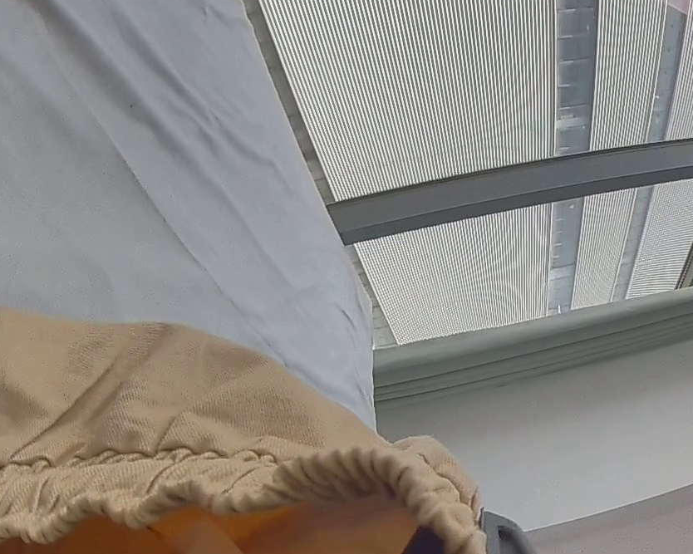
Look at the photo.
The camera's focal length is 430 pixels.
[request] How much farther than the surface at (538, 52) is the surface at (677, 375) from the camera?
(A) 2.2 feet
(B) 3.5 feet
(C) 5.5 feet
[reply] A
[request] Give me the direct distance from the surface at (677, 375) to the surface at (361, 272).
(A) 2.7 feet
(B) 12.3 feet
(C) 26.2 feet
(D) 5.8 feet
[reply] D
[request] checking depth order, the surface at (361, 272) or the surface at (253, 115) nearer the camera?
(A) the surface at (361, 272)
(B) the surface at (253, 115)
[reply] B
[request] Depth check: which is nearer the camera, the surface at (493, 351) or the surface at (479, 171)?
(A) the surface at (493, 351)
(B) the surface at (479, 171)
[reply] B
